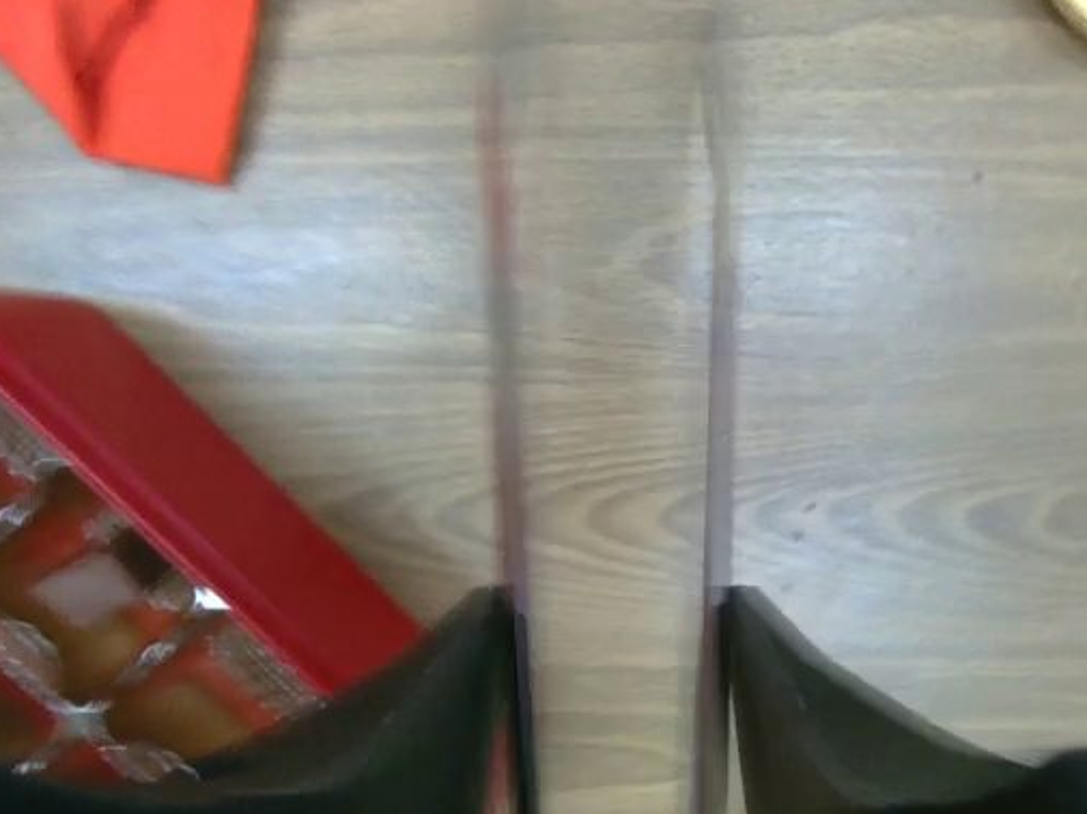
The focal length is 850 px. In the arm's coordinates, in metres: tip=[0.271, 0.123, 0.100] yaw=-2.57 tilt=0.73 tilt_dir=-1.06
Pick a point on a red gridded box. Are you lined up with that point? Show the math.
Red gridded box: pixel (192, 515)
Where the gripper would land if lowered vertically: (610, 524)
Offset right in the image: about -0.091 m
Offset up in the image: about 0.012 m
Image right, in the arm's axes = (cos(yaw), sin(yaw)) = (cos(-2.57), sin(-2.57)) = (-0.841, -0.541)
Image up, in the arm's axes = (-sin(yaw), cos(yaw)) = (0.541, -0.841)
Move = offset right * image right + offset up * image up = -0.091 * (-0.841, -0.541) + 0.012 * (0.541, -0.841) = (0.083, 0.039) m
New position = tip + move = (0.271, 0.123) + (0.083, 0.039) = (0.354, 0.162) m
Distance to move = sqrt(0.083^2 + 0.039^2) = 0.092 m
Lined up (within 0.02 m)? 0.092 >= 0.02, so no
